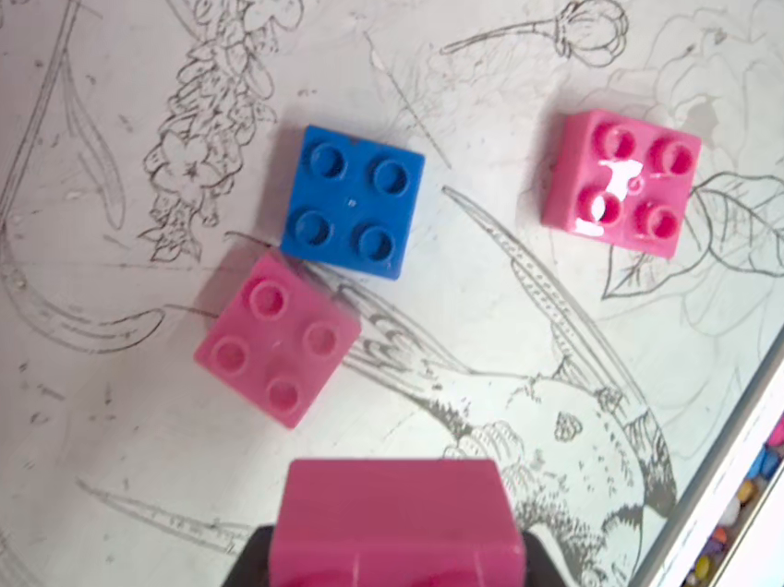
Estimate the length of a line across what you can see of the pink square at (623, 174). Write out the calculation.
True span ≈ 3.1 cm
Edges: (607, 241), (637, 121)
Span in the image = √((637 − 607)² + (241 − 121)²) = 124 px
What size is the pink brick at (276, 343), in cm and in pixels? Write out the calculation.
True span ≈ 3.2 cm
Edges: (241, 394), (316, 288)
Span in the image = √((316 − 241)² + (394 − 288)²) = 130 px
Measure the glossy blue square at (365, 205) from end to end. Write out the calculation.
True span ≈ 3.1 cm
Edges: (292, 188), (412, 216)
Span in the image = √((412 − 292)² + (216 − 188)²) = 123 px
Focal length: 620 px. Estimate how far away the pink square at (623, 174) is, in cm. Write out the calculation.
Depth = focal length × true span / span in the image = 620 × 3.1 / 124 = 15.5 cm
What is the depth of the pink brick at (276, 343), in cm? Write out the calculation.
Depth = focal length × true span / span in the image = 620 × 3.2 / 130 = 15.3 cm
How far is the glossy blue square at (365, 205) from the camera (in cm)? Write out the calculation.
Depth = focal length × true span / span in the image = 620 × 3.1 / 123 = 15.6 cm
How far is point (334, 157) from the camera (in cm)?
15.8
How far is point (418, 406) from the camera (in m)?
0.183
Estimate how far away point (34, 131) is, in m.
0.170
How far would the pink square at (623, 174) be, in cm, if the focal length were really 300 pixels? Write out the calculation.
Depth = focal length × true span / span in the image = 300 × 3.1 / 124 = 7.5 cm
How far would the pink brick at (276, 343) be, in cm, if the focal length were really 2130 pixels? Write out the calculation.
Depth = focal length × true span / span in the image = 2130 × 3.2 / 130 = 52.4 cm
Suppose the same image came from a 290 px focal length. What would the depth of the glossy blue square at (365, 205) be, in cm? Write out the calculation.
Depth = focal length × true span / span in the image = 290 × 3.1 / 123 = 7.3 cm
